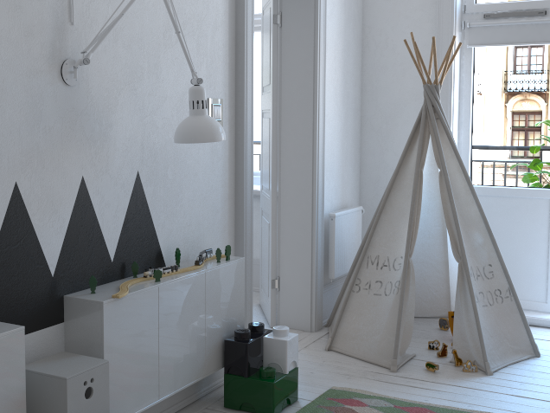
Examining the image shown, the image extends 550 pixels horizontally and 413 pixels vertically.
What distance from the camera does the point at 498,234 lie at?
4898 millimetres

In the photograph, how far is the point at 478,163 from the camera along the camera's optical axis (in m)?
4.92

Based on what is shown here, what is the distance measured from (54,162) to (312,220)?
83.2 inches

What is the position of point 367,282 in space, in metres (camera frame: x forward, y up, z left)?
(4.18, -0.41, -0.50)

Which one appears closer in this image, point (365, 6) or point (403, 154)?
point (403, 154)

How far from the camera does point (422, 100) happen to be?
193 inches

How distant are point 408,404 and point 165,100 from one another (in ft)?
5.51

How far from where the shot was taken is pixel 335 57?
15.3ft

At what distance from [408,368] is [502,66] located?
2.06 metres

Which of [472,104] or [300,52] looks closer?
[300,52]

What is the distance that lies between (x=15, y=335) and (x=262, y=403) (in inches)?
51.1

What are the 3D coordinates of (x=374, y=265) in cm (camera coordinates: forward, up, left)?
(419, -32, -54)

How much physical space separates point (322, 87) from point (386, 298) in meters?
1.26

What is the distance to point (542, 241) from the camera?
4.78 meters

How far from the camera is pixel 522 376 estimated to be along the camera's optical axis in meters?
3.79

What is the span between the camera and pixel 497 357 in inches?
156

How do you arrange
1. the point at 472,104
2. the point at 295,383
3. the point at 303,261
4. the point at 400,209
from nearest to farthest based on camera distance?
the point at 295,383 < the point at 400,209 < the point at 303,261 < the point at 472,104

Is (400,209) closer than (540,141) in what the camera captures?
Yes

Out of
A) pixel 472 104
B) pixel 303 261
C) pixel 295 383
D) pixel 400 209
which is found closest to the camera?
pixel 295 383

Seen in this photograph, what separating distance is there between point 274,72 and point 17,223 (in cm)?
231

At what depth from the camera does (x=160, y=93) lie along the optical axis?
3099 millimetres

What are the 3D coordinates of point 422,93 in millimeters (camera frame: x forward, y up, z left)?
(4905, 720, -943)

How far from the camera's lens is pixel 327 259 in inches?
187
